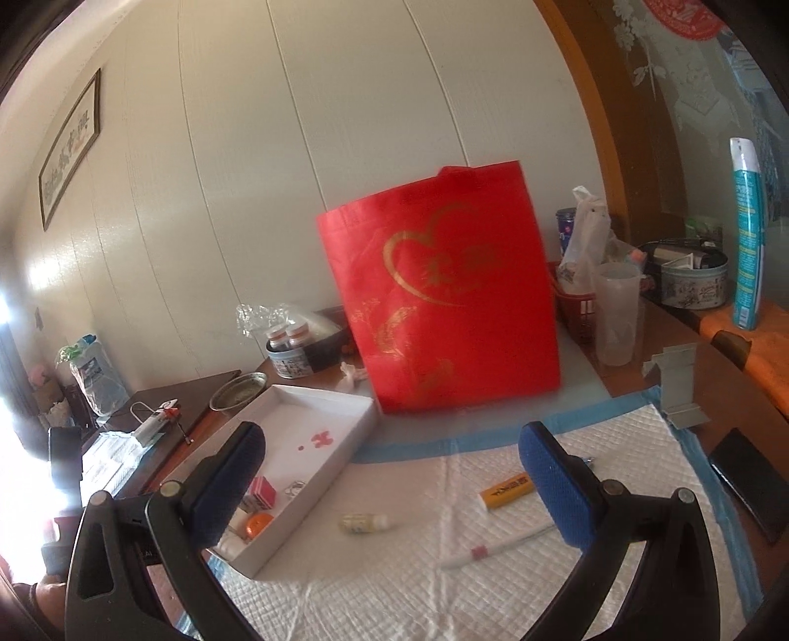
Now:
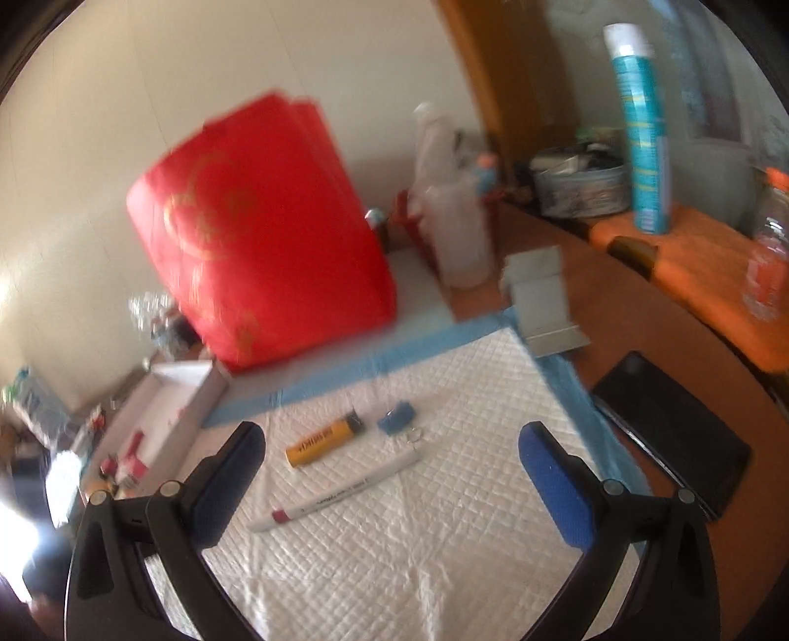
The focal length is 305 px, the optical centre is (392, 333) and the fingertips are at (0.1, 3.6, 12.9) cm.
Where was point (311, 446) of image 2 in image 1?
[507, 491]
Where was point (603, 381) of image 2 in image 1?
[716, 449]
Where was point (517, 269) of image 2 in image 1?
[666, 358]
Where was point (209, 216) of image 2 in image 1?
[443, 262]
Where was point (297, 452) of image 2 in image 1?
[492, 496]
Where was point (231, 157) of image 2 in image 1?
[476, 212]
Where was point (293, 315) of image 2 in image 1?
[488, 370]
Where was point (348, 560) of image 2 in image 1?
[547, 586]
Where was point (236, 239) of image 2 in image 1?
[464, 291]
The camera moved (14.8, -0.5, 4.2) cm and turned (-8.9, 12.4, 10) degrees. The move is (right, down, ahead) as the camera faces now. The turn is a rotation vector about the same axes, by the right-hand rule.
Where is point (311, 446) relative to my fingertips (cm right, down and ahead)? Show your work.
In image 1: (507, 491)
Lens distortion: too large to triangulate
Estimated depth ≈ 25.1 cm
Right of the camera ≈ -7.2 cm
Down from the camera ≈ 10.0 cm
From the fingertips = (right, down, depth) − fingertips = (-7.2, 10.0, 25.1) − (0.1, 3.6, 12.9) = (-7.3, 6.4, 12.2) cm
Would closing now pinch that exact spot? no
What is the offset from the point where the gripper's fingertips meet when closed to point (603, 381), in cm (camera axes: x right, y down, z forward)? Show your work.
In image 1: (716, 449)
Lens distortion: too large to triangulate
Estimated depth ≈ 20.2 cm
Right of the camera ≈ 17.2 cm
Down from the camera ≈ 3.9 cm
From the fingertips = (right, down, depth) − fingertips = (17.2, 3.9, 20.2) − (0.1, 3.6, 12.9) = (17.1, 0.3, 7.3) cm
Would closing now pinch that exact spot? no
